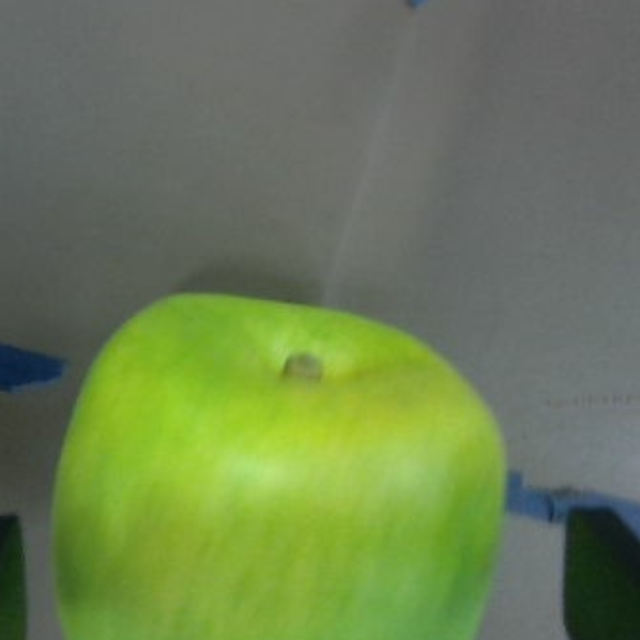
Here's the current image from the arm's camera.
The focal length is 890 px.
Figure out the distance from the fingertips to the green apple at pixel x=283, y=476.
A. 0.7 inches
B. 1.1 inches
B
